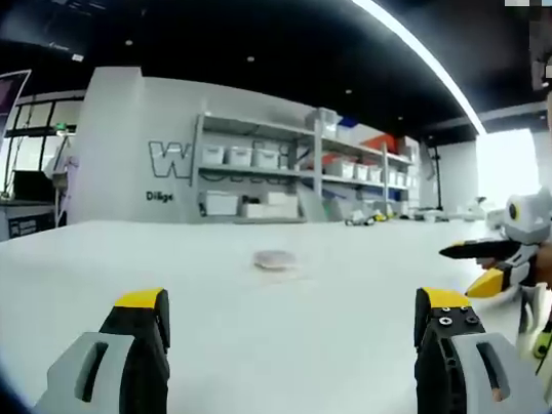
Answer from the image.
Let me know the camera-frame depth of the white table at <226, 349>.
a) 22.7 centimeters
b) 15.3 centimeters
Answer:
b
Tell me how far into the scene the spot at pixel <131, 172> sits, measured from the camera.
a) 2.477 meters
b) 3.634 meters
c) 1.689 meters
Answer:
a
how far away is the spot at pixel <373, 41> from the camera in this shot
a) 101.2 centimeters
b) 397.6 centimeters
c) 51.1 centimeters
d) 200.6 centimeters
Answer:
d
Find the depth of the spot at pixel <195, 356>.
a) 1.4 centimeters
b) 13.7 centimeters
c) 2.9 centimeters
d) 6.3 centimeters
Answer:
b
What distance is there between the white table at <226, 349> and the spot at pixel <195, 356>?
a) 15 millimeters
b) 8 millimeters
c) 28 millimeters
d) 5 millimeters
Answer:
c
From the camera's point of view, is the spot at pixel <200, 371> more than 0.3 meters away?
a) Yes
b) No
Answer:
b
